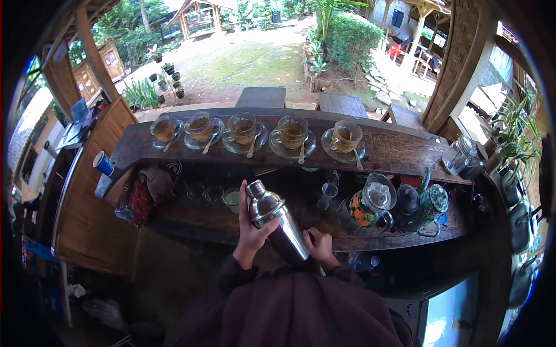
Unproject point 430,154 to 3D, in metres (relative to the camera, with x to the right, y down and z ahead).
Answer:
(0.598, -0.093, 0.522)

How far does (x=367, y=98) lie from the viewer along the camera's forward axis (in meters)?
2.428

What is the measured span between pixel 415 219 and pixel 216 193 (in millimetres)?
674

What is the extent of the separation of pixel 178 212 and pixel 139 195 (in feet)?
0.598

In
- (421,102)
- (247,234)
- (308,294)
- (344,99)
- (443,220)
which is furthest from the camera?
(421,102)

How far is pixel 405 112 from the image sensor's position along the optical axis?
3.530 ft

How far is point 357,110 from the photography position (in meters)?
1.034

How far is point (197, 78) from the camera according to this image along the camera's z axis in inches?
133.29

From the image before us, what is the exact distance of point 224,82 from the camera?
3.131m

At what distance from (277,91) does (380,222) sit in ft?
3.297

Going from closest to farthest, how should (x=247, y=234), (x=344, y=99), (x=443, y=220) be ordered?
(x=247, y=234)
(x=443, y=220)
(x=344, y=99)

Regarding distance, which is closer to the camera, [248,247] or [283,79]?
[248,247]

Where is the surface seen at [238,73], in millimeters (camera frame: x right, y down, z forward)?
(-912, -2274, 3316)

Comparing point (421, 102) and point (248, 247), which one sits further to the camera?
point (421, 102)

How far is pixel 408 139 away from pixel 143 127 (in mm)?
1096

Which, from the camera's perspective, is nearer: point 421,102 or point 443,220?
point 443,220

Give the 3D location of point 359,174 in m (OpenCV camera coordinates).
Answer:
(0.288, -0.012, 0.609)

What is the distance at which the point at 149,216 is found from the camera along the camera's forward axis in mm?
524

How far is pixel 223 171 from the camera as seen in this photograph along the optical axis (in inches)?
25.24

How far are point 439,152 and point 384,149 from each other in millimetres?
345

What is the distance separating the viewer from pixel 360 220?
0.436 m

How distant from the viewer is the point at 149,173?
51.2cm

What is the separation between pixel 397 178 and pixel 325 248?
44.6 centimetres
